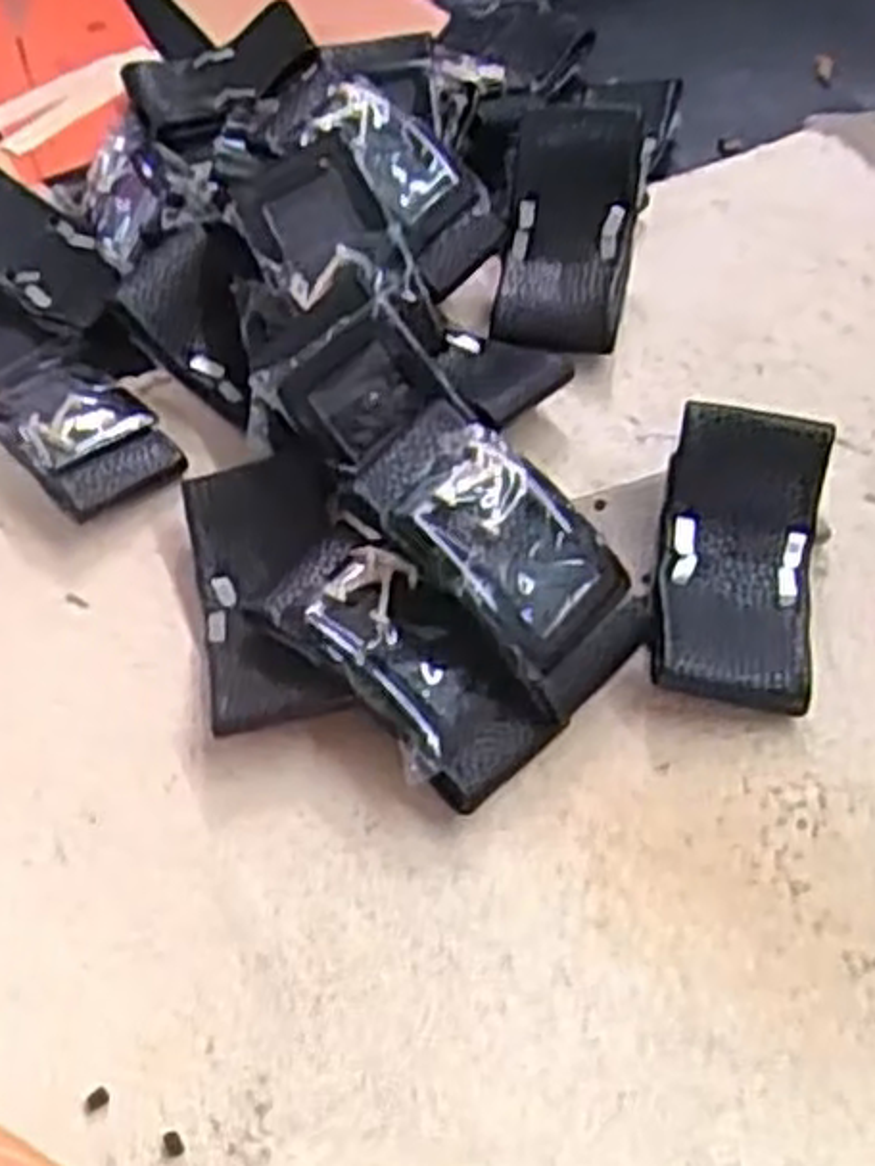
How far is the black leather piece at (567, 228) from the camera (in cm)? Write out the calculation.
Edge pixels: (588, 105), (560, 353)
Real size ≈ 5.8 cm
Size in pixels = √((588 - 560)² + (353 - 105)²) = 250 px
Focal length ≈ 1290 px
Depth = focal length · real size / size in pixels = 1290 · 5.8 / 250 = 29.9 cm
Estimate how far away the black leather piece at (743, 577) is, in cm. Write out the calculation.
Edge pixels: (755, 409), (727, 704)
Real size ≈ 5.6 cm
Size in pixels = √((755 - 727)² + (704 - 409)²) = 296 px
Depth = focal length · real size / size in pixels = 1290 · 5.6 / 296 = 24.4 cm
